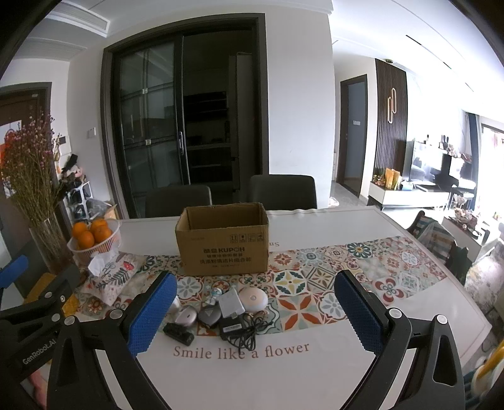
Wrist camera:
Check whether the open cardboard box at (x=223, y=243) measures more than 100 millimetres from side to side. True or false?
true
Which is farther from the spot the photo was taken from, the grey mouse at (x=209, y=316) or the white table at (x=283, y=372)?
The grey mouse is more distant.
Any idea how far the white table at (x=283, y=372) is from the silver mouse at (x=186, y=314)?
Best guess: 235 millimetres.
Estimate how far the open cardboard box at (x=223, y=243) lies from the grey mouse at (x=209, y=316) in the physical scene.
Somewhere around 179 millimetres.
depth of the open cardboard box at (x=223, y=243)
Somewhere near 467 millimetres.
